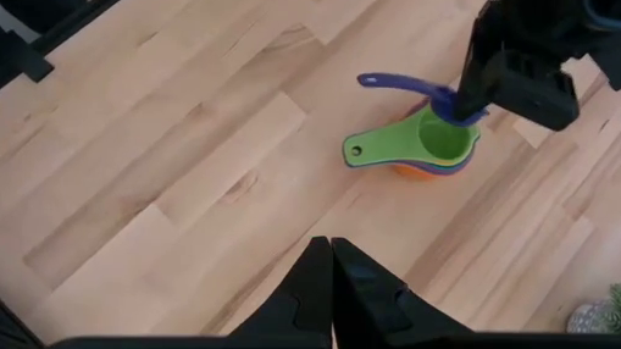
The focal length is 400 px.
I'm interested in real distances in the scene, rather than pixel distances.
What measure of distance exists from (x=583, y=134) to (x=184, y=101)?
19.77 inches

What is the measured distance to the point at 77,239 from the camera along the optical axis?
1.265 ft

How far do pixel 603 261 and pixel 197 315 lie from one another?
1.600 ft

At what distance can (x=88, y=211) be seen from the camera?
393mm

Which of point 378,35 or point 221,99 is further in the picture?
point 378,35

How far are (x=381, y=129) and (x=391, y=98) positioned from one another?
0.317 ft

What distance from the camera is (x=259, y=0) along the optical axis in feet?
1.553

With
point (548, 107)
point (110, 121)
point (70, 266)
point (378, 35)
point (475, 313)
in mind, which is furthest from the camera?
point (378, 35)

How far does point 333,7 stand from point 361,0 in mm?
39

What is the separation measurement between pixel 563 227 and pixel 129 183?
0.509 m

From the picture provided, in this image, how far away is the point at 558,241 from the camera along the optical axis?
1.610 ft

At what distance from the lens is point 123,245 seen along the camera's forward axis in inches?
15.48

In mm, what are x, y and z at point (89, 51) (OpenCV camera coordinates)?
(-241, -134, 423)

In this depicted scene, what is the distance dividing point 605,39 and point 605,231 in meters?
0.339

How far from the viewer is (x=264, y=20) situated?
470 mm

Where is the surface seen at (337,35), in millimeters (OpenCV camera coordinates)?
(32, -167, 485)

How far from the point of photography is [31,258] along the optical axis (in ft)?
1.228

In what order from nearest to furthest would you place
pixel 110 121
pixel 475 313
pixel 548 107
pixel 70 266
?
pixel 548 107
pixel 70 266
pixel 110 121
pixel 475 313

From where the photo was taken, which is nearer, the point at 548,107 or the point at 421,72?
the point at 548,107

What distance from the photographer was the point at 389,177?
46.3 centimetres

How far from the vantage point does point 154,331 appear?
1.259 ft

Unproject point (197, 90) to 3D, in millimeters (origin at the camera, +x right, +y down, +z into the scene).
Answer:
(-127, -93, 438)
